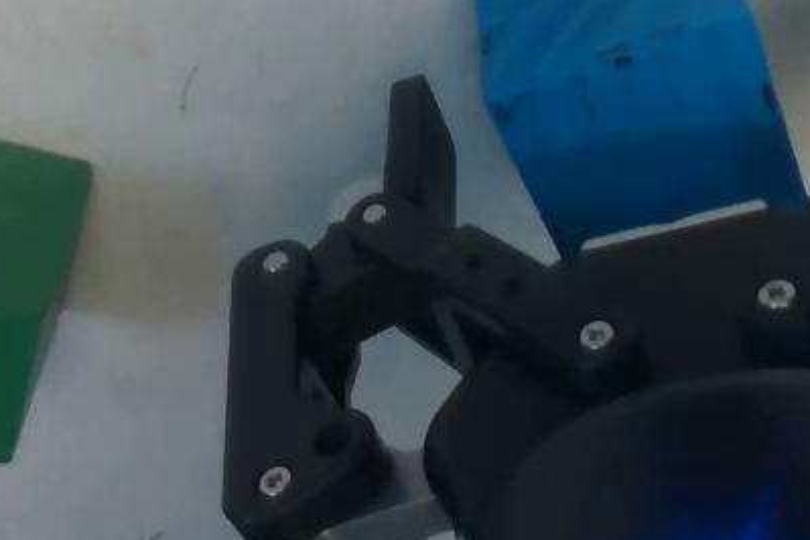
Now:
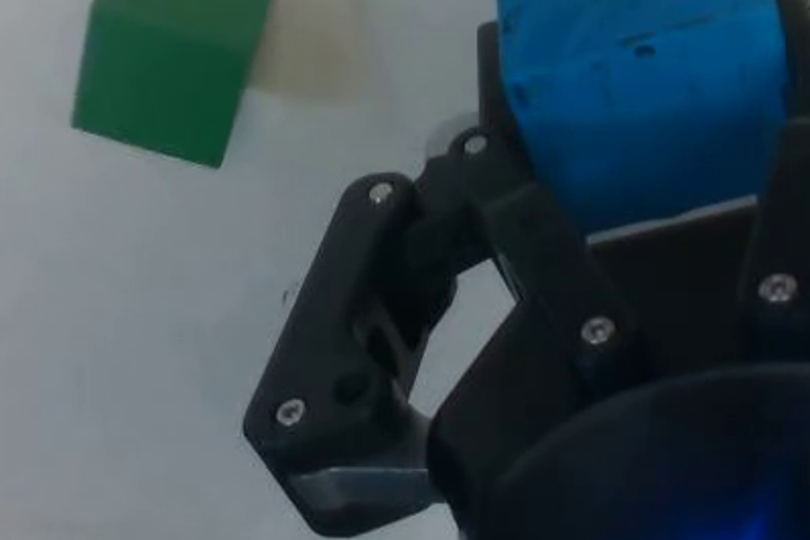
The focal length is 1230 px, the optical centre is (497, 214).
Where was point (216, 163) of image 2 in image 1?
[5, 457]
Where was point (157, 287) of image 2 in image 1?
out of view
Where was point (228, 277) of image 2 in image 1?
[64, 533]
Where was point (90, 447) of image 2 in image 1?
out of view
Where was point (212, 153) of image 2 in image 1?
out of view
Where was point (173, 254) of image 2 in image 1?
out of view
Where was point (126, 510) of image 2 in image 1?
out of view
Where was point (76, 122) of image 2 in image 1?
out of view
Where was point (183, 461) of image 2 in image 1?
out of view
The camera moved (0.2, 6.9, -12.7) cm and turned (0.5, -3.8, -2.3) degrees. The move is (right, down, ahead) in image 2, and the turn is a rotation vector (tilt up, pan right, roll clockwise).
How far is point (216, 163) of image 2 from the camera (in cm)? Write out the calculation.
Same point in image 1: (5, 457)
Lens distortion: small
With the camera's turn undone = (5, 457) rotated by (-0.5, 3.8, 2.3) degrees = (87, 444)
Disparity in y = 444 - 163 = 281 px
Pixels from centre = 444 - 214 = 230 px
Depth = (focal length * move down - pixels from centre * move ahead) / disparity = (1230 * 6.9 - 230 * (-12.7)) / 281 = (8487 - (-2921)) / 281 = 11408 / 281 = 40.6 cm
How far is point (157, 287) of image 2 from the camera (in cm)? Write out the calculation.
Same point in image 1: out of view, so can't triangulate
Depth: about 51.4 cm
